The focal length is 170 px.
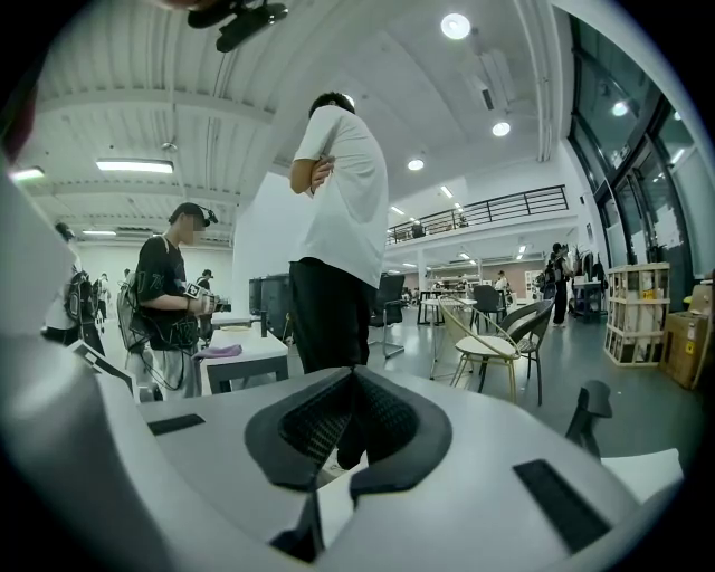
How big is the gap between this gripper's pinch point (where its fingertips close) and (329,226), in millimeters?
377

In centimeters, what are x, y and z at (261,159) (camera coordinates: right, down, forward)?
(-111.7, -144.8, 156.8)

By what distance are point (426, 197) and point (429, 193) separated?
0.19m

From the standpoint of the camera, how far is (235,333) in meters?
1.04

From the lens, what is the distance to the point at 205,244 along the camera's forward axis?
11.936 ft

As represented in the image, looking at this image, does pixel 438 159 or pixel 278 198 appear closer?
pixel 278 198

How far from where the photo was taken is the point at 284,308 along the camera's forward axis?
2.29 metres

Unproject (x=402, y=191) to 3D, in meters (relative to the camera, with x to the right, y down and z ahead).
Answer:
(1.863, -3.687, 6.257)

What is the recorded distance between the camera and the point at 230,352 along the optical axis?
0.65 metres

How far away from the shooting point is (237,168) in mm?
1875

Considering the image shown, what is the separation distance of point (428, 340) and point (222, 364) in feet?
8.36

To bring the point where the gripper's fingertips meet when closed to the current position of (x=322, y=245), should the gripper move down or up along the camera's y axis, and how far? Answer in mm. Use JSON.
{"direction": "up", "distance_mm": 145}

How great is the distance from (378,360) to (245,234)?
2744mm

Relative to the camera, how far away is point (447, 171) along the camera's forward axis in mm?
4924

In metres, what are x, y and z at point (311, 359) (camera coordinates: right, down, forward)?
(-0.123, 0.207, 0.420)

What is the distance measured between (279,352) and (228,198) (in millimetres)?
3172

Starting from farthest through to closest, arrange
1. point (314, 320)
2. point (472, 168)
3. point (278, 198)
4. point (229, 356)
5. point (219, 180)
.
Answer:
1. point (472, 168)
2. point (278, 198)
3. point (219, 180)
4. point (229, 356)
5. point (314, 320)

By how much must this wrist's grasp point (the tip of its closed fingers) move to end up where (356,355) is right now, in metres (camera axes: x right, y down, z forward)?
(0.007, 0.152, 0.340)

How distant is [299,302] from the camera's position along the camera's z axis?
0.42m

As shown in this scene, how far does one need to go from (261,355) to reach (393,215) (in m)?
7.65

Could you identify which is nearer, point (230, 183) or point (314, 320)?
point (314, 320)

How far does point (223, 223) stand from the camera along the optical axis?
11.601 ft

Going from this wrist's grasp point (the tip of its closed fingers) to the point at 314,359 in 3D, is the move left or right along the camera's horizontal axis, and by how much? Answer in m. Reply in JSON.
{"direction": "left", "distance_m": 0.105}

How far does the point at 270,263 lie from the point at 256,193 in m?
1.21

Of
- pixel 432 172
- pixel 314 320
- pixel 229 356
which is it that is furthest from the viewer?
pixel 432 172

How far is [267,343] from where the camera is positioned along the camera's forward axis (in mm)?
883

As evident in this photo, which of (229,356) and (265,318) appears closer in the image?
(229,356)
